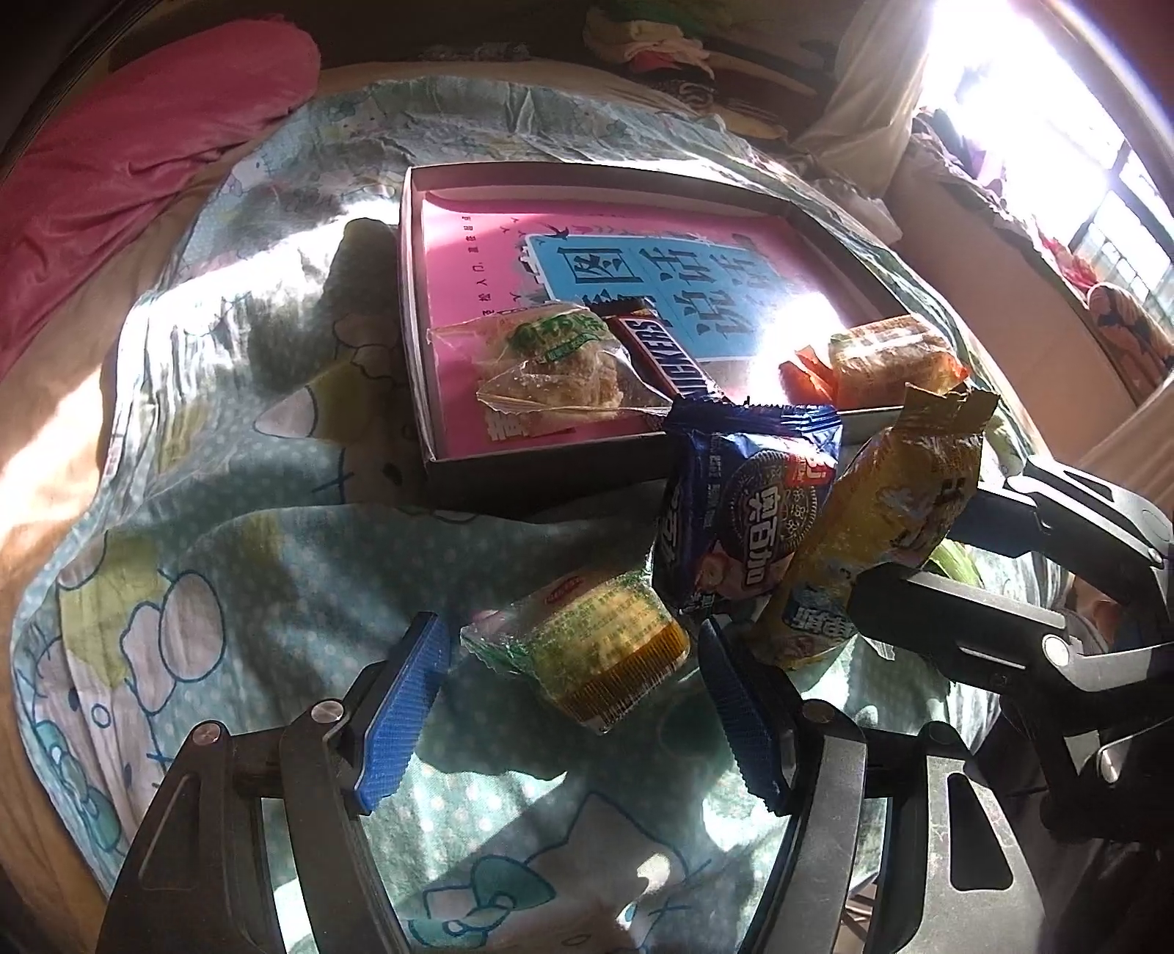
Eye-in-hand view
The estimated width of the green-and-yellow wrapped cake near (602, 654) is 3.6 centimeters.
Of the orange-wrapped cake near (881, 360) and the cartoon-print sheet near (221, 551), the shallower in depth is the cartoon-print sheet.
The camera depth at the blue Oreo packet near (749, 507) is 11.6 centimeters.
The distance of the blue Oreo packet near (749, 507) from the orange-wrapped cake near (881, 360) is about 13.5 centimeters.
